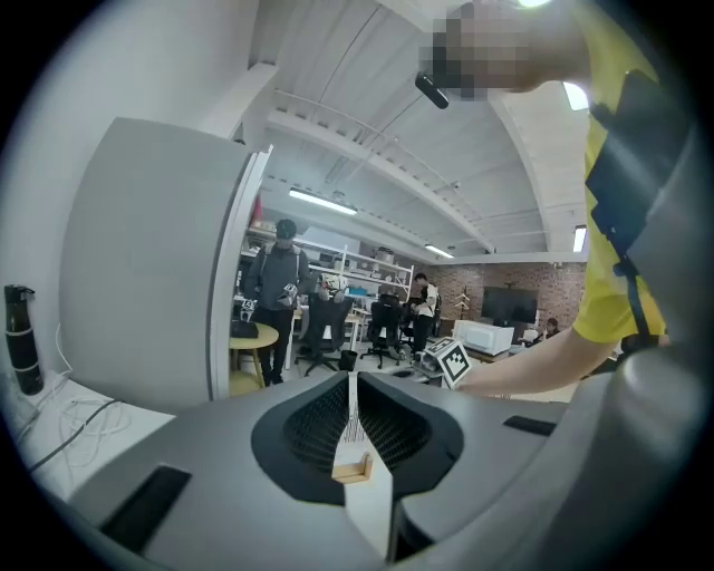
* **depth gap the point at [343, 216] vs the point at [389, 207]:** 1.6 ft
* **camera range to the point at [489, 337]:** 4.1 ft
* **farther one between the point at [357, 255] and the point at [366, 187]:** The point at [357, 255]
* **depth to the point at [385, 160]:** 6.4 ft
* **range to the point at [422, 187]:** 7.5 ft
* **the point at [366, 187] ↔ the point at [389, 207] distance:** 2.5 ft
